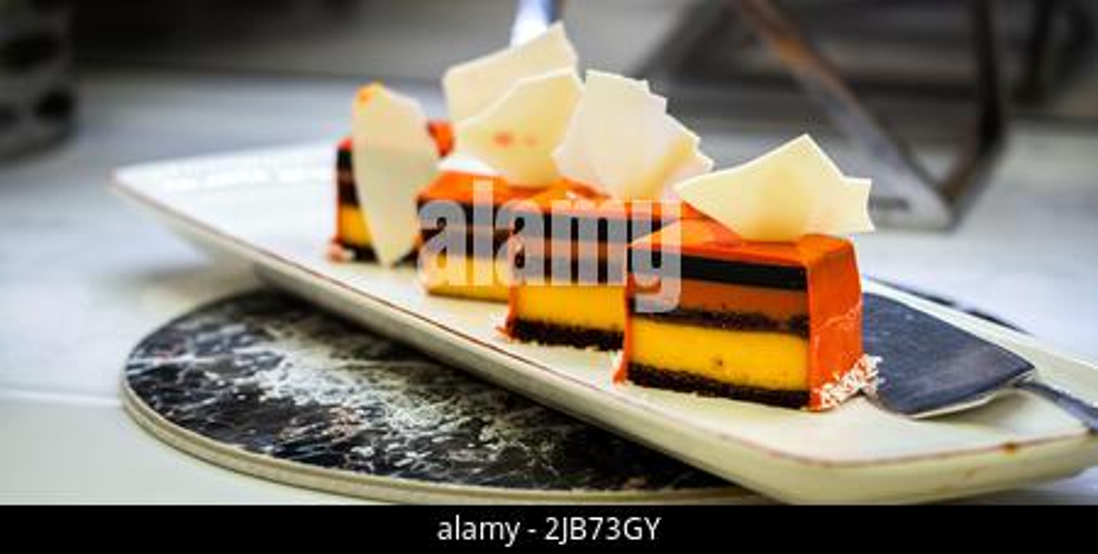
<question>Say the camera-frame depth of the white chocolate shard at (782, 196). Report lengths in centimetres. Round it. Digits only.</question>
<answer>76</answer>
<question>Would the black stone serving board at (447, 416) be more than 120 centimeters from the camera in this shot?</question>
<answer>Nope</answer>
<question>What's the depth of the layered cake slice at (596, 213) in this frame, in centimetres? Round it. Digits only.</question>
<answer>81</answer>
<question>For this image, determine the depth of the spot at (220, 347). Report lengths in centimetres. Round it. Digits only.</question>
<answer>89</answer>
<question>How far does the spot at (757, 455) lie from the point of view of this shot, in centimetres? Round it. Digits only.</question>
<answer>70</answer>
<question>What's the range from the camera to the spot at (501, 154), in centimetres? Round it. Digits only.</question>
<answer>87</answer>
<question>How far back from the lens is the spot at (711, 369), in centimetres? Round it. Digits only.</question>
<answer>77</answer>
